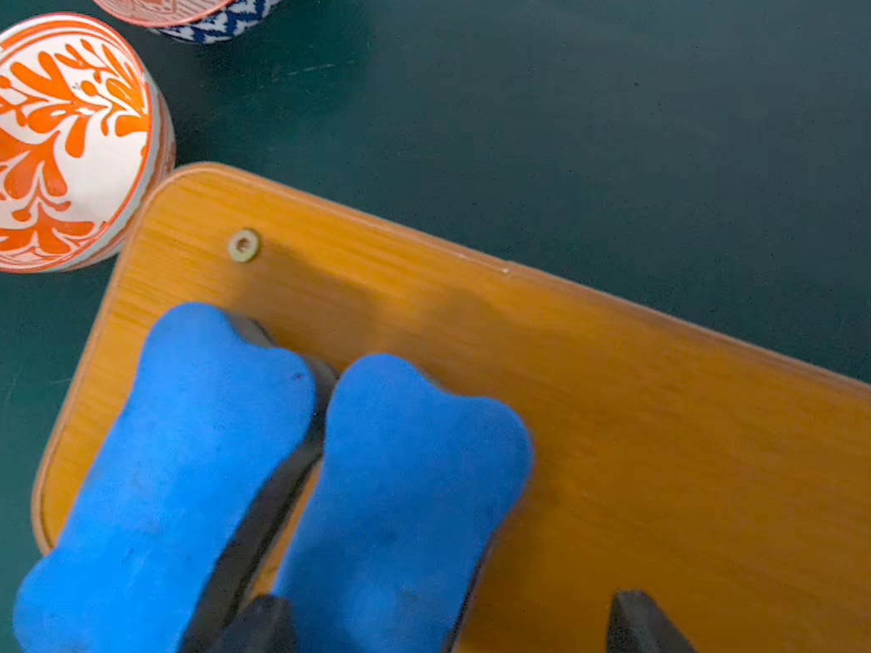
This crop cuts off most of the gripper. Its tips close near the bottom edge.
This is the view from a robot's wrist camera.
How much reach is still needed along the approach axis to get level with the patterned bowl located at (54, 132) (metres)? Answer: About 0.237 metres.
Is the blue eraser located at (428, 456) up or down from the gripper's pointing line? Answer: Up.
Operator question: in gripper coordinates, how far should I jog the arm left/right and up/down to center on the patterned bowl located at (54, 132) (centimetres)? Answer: 20.2 centimetres left; 3.8 centimetres up.
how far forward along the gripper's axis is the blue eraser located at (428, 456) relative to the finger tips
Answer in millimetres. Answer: About 15 millimetres.
